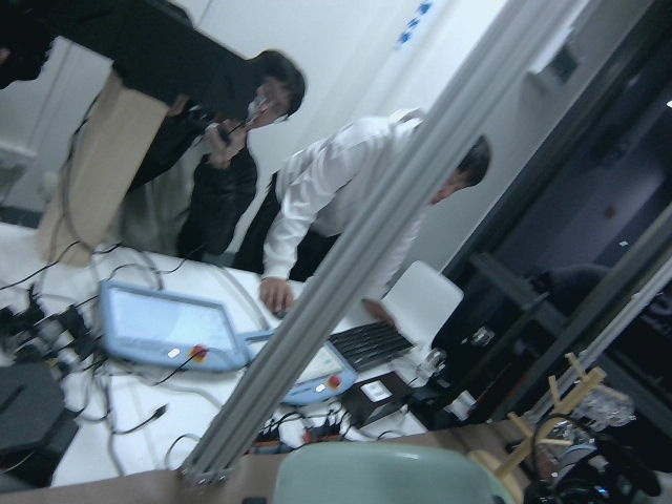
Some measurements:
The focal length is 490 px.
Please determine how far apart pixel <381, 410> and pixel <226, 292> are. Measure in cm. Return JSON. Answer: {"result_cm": 45.8}
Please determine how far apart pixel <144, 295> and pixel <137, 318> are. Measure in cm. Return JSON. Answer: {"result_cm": 7.0}
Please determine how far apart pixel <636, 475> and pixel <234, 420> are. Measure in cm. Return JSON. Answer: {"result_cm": 48.9}
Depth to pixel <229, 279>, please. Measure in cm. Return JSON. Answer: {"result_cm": 123.3}
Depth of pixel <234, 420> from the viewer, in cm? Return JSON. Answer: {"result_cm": 59.1}
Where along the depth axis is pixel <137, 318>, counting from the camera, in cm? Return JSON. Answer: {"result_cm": 90.0}
